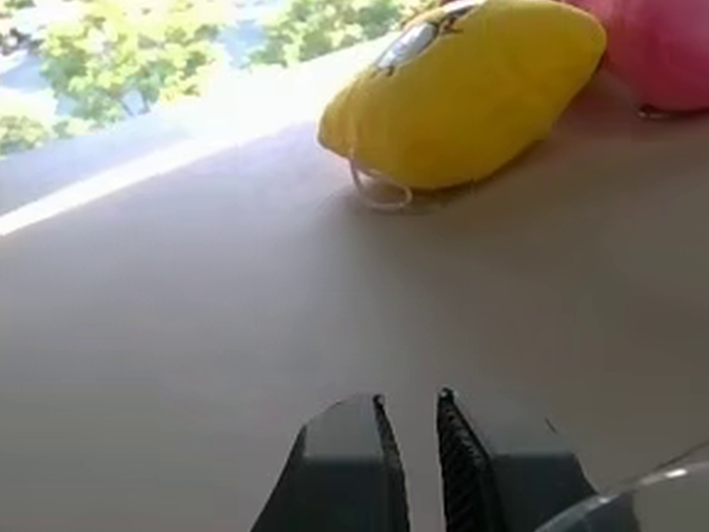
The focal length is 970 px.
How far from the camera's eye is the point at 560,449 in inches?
3.18

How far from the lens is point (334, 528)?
0.230 feet

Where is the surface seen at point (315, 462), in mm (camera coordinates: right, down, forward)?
(-3, 16, 77)

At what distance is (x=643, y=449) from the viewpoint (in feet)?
0.656

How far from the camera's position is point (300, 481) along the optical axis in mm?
75

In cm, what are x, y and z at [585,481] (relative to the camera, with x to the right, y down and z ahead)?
(1.8, 1.7, 7.7)

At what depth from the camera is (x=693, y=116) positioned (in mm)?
362

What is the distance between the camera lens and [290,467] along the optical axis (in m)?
0.078

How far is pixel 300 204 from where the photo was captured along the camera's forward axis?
14.12 inches

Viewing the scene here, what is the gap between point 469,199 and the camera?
0.332 meters

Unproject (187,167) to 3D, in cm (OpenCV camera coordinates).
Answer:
(-7.1, -4.1, 42.3)

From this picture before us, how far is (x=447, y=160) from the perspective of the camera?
0.328 metres

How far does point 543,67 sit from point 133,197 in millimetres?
174

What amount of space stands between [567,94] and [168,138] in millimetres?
207
